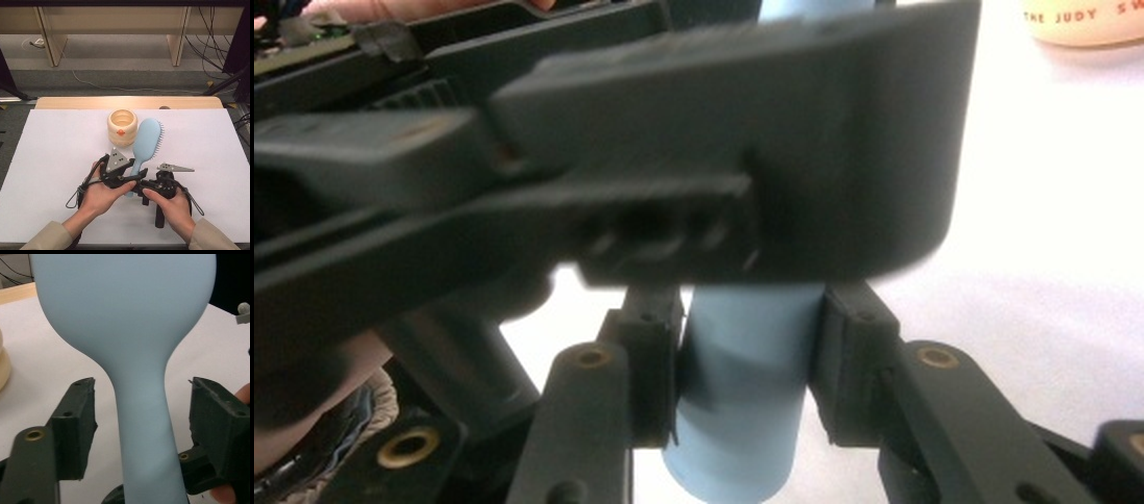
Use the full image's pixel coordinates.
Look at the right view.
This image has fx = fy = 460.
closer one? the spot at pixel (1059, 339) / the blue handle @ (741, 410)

The blue handle @ (741, 410), it seems.

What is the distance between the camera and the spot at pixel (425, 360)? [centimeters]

Looks like 11.5 cm.

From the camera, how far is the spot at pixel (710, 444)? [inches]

I'd estimate 3.3 in.

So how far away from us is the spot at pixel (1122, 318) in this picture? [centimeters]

I'd estimate 12.1 cm.

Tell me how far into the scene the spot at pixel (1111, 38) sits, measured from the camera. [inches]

The depth is 6.8 in.

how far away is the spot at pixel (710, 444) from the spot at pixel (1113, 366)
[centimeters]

About 10.8 cm apart.

